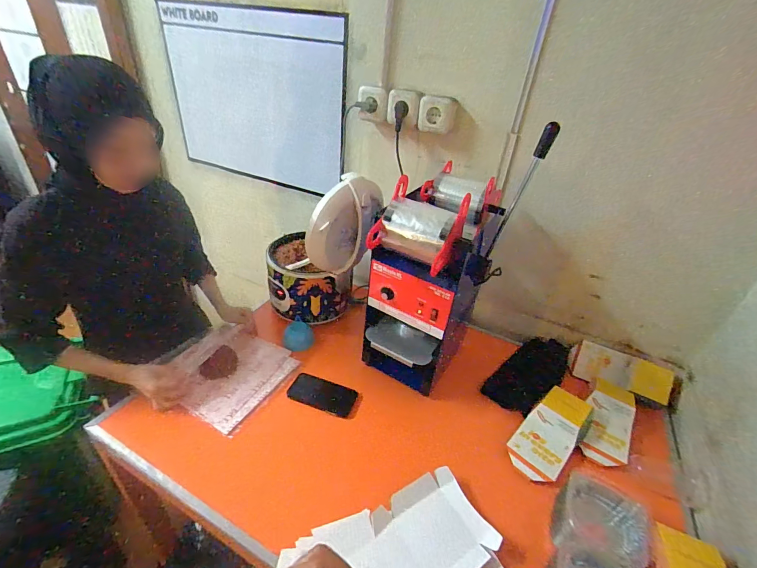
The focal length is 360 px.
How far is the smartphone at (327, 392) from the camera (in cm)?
87.1
